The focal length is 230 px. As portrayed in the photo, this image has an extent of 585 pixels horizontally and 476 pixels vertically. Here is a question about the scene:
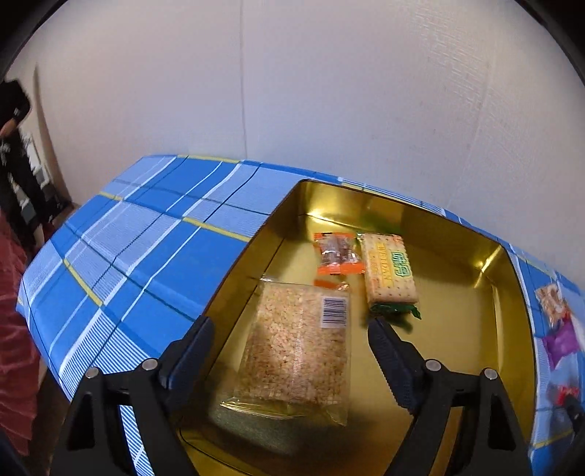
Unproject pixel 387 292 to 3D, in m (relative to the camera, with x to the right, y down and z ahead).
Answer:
(0.083, 0.032, 0.180)

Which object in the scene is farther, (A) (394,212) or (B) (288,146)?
(B) (288,146)

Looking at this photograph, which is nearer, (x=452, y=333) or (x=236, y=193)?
(x=452, y=333)

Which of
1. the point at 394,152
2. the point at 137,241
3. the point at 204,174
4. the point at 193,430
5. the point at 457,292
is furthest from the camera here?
the point at 204,174

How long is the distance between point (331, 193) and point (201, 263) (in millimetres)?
161

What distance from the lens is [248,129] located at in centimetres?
36.0

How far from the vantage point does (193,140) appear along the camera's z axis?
16.09 inches

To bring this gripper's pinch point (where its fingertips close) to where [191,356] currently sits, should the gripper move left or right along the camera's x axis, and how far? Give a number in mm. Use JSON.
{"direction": "left", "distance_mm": 40}

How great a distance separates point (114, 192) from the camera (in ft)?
1.10

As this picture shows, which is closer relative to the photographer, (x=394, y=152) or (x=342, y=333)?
(x=342, y=333)

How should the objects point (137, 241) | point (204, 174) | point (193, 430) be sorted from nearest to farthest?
point (193, 430)
point (137, 241)
point (204, 174)

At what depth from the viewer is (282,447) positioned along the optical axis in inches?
4.46

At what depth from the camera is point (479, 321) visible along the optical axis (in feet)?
0.57

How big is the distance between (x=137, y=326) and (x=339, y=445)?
0.20m

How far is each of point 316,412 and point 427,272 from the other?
189 millimetres

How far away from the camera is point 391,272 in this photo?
19.5 centimetres

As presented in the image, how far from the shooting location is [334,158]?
1.144ft

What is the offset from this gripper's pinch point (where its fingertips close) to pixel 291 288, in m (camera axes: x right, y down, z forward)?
(0.000, -0.009, 0.045)

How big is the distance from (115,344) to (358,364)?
0.725 ft

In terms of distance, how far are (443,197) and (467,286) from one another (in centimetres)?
18.4

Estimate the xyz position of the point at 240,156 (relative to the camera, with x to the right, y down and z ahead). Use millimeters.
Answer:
(-101, -197, 408)

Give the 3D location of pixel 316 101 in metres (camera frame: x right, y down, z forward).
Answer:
(0.040, -0.239, 0.290)

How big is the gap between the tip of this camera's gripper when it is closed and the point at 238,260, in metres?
0.06

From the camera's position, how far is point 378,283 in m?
0.19

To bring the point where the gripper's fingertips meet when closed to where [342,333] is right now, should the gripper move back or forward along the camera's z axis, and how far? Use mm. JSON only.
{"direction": "forward", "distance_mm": 19}

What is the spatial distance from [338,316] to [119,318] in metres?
0.21

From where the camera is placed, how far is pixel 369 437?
0.384 ft
